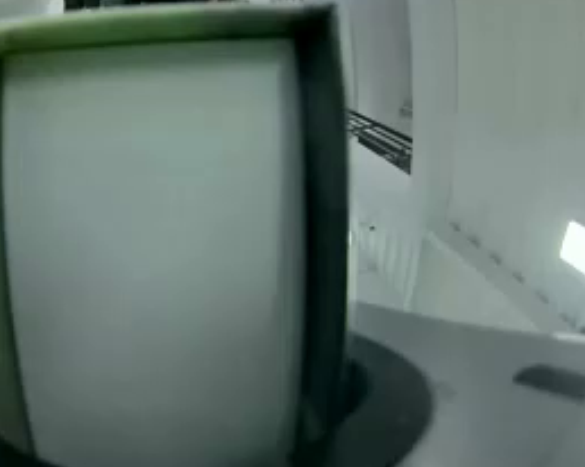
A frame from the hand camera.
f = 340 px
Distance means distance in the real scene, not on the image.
- need distance point (418, 37) to point (431, 275)
Use a full sentence.
- The actual distance between point (418, 37) and point (431, 275) is close to 225 cm.
- need distance point (418, 168) to point (479, 177)
Use a full sentence.
- The actual distance between point (418, 168) and point (479, 177) is close to 55 cm.
- need distance point (397, 180) to point (363, 259)
Use a full sentence.
- The actual distance between point (397, 180) and point (363, 259) is close to 140 cm.
